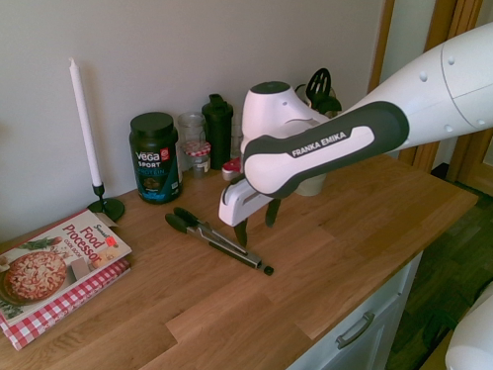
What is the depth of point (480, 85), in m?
0.41
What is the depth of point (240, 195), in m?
0.72
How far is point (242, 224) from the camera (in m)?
0.78
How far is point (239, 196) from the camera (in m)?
0.72
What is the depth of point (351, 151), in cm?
49.7
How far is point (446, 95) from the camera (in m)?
0.43
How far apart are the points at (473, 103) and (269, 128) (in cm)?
31.7
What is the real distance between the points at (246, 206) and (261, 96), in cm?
21.8
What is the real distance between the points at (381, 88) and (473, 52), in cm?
10.4
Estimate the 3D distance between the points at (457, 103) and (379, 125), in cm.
8.4
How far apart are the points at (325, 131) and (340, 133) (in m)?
0.02
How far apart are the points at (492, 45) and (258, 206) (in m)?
0.48
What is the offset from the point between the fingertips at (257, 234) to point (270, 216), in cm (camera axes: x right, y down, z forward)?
2.9, -4.0, 0.7
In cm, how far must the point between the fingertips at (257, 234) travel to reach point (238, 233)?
6.3
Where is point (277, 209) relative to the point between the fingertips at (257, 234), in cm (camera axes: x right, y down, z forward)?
4.2, -5.8, -0.9
